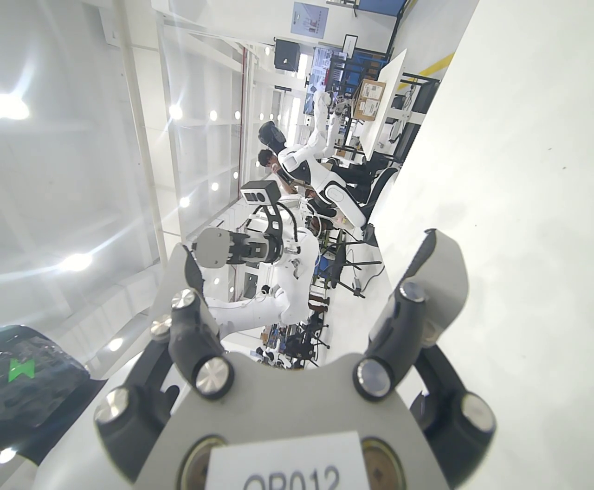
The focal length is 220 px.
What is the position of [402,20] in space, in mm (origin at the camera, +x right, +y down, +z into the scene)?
(1903, -4005, 3935)

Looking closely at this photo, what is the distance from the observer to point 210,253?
0.916ft

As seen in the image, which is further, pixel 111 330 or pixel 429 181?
pixel 111 330

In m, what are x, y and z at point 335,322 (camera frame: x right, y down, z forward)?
(0.637, 1.594, 3.727)

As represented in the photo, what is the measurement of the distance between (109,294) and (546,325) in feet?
16.026

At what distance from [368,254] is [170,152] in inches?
141.01

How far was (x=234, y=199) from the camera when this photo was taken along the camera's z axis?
19.469ft

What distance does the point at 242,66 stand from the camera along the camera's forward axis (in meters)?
4.964

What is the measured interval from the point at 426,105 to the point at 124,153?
4.115 metres

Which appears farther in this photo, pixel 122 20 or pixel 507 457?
pixel 122 20

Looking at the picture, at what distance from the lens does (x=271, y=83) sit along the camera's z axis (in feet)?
16.964

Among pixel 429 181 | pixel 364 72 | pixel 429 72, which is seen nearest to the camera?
pixel 429 181

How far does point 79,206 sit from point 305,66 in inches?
203.74

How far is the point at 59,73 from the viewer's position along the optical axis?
231.8 cm

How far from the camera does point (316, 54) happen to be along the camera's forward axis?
167.16 inches

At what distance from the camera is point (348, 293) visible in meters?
3.362

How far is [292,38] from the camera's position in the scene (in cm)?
411.2

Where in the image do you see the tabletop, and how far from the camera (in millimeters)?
[511, 184], 219 millimeters
